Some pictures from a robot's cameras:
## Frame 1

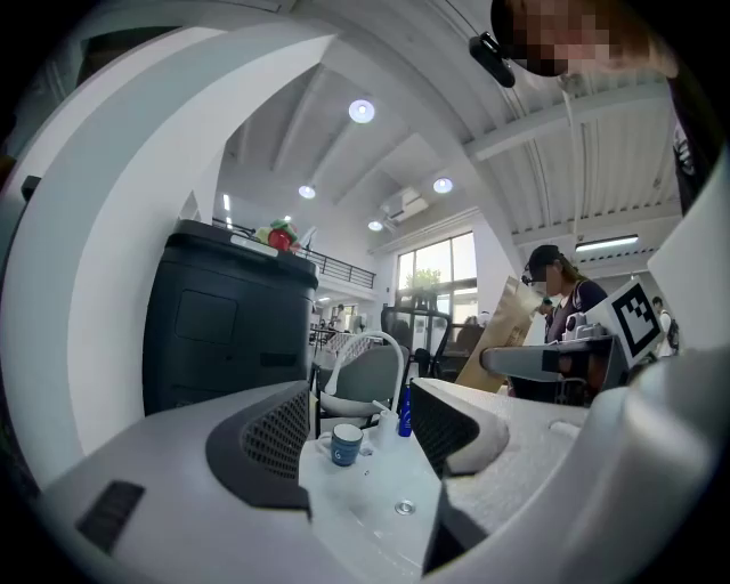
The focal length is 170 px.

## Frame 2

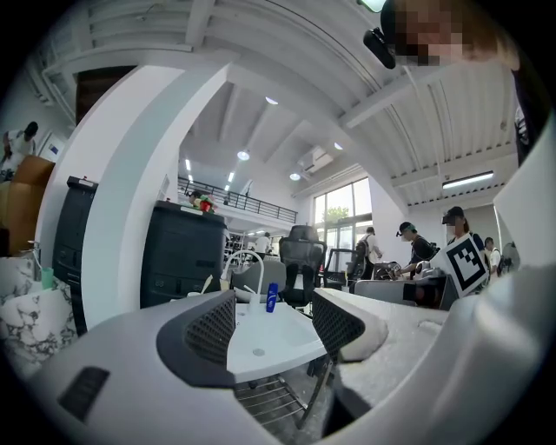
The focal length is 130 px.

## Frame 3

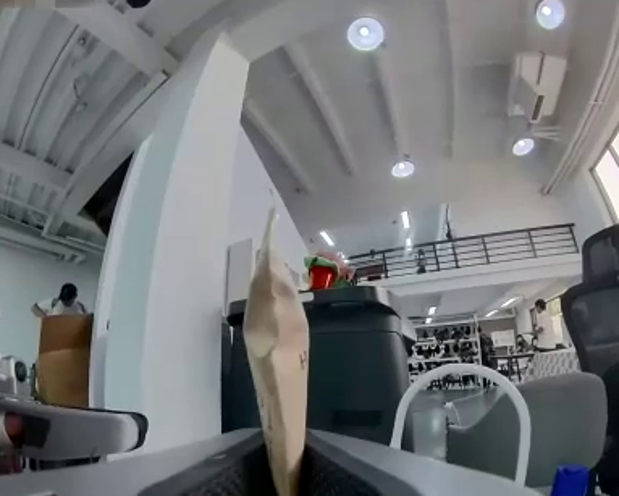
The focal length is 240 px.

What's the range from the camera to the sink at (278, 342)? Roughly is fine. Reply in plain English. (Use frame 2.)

Roughly 0.4 meters.

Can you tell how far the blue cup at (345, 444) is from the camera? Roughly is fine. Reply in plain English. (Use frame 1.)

I'd say 0.3 meters.

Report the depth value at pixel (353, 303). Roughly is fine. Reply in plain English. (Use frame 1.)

About 7.4 meters.

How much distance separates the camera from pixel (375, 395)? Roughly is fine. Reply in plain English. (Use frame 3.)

0.5 meters from the camera.

